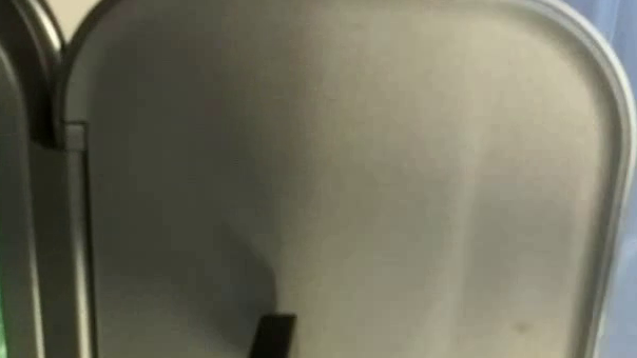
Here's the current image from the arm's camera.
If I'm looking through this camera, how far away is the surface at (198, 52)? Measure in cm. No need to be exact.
Estimated at 16 cm.
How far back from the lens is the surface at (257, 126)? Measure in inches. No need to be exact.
Maybe 6 in.
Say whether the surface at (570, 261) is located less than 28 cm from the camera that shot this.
Yes.
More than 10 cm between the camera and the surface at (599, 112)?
Yes.
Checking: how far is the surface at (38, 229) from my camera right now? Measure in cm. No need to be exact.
Somewhere near 17 cm.
